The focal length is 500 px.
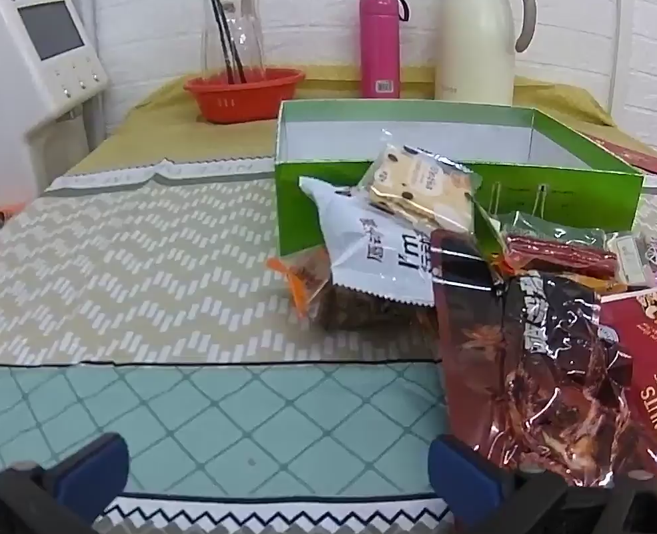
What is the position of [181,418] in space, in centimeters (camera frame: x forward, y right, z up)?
(21.9, -6.9, -7.1)

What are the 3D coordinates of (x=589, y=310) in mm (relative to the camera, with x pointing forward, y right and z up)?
(218, 128, -18)

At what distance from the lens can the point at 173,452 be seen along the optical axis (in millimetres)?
202

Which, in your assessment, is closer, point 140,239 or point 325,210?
point 325,210

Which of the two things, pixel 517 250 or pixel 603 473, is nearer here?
pixel 603 473

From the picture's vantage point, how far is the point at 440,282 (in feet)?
0.759

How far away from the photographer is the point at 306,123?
49.8 cm

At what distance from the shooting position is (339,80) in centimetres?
81.2

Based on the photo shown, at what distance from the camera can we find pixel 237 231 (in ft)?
1.258

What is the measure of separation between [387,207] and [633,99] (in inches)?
34.48

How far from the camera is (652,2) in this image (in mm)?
717

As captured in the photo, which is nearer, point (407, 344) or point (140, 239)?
point (407, 344)

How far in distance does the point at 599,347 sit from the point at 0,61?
75.2 centimetres

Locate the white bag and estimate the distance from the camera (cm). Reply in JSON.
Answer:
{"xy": [378, 256], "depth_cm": 22.9}

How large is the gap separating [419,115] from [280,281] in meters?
0.275

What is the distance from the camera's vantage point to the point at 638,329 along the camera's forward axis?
22.5cm

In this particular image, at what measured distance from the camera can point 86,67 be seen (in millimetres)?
705

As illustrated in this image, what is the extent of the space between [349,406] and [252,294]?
0.112 m
